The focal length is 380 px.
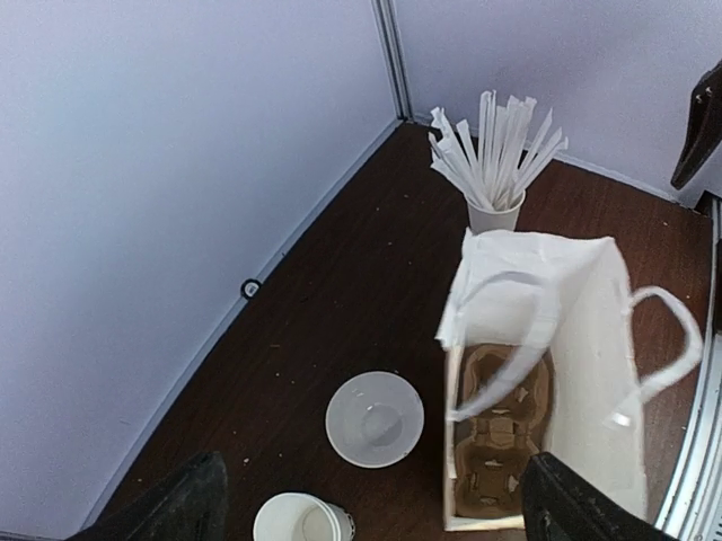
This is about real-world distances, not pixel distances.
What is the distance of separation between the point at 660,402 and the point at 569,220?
0.34 metres

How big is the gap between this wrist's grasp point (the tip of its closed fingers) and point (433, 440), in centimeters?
39.5

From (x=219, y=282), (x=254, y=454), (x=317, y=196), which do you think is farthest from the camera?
(x=317, y=196)

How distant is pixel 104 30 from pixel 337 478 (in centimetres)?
62.7

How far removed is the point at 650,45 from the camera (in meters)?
0.42

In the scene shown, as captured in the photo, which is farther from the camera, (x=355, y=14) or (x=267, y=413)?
(x=355, y=14)

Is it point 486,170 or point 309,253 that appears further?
point 309,253

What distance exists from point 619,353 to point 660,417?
29.3 centimetres

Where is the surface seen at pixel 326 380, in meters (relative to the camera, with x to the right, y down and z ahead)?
(-0.064, 0.141, 0.528)

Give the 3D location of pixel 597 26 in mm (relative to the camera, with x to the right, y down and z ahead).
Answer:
(378, -427, 458)

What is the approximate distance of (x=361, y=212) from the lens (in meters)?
0.69

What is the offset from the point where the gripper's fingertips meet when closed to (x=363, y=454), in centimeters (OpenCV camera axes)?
(-1.0, 15.4, 32.9)

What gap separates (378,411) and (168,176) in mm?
427

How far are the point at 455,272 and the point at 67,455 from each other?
693 mm

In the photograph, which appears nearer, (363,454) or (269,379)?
(363,454)

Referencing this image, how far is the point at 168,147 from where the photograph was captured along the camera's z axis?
0.44m

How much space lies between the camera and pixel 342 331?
565mm

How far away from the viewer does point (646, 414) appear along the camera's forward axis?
0.39 metres

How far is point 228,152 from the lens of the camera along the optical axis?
53.1 cm

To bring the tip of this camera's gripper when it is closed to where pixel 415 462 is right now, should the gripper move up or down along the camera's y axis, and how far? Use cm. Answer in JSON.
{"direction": "down", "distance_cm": 17.5}

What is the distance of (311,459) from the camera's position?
0.47 meters

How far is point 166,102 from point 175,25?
0.11 meters

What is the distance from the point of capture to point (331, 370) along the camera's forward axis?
0.53 meters

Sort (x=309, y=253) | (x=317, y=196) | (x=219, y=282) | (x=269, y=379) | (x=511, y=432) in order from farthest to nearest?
(x=317, y=196), (x=309, y=253), (x=219, y=282), (x=269, y=379), (x=511, y=432)

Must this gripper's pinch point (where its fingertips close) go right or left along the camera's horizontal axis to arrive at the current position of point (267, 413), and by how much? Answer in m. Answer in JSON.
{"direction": "left", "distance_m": 0.151}

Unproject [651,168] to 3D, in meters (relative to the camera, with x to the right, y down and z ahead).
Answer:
(0.559, -0.226, 0.593)

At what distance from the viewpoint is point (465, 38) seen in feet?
2.06
